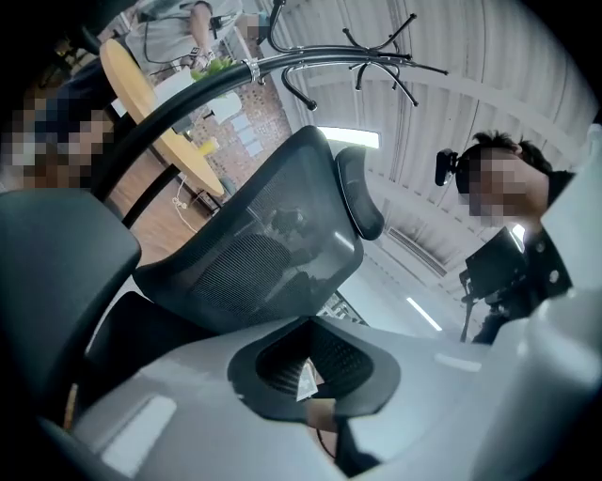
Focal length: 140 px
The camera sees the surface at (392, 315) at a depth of 130.3 in.
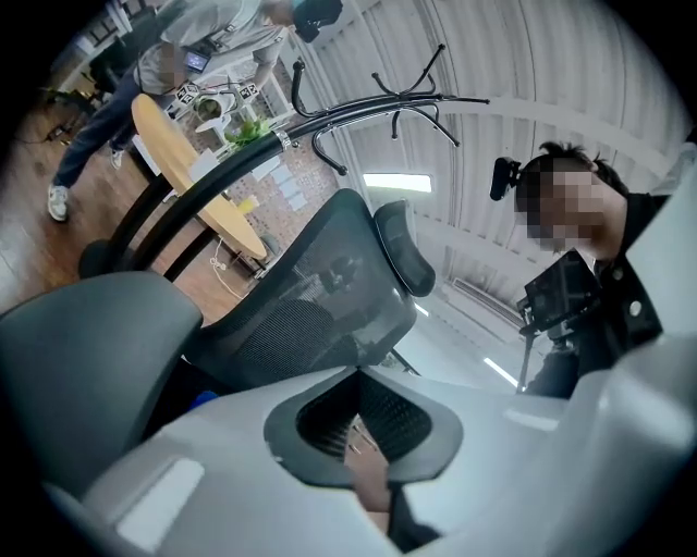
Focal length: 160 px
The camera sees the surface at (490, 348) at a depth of 104.8 in.
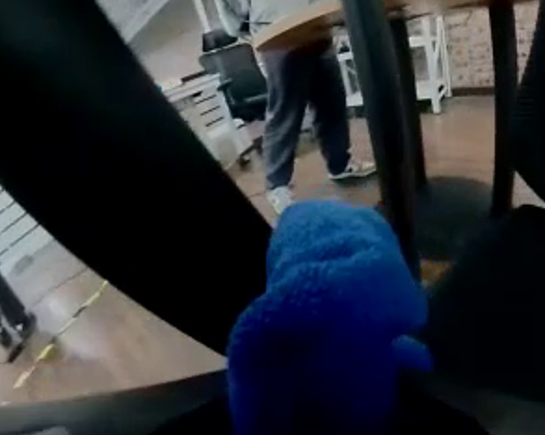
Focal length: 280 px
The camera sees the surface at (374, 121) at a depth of 12.8 in.
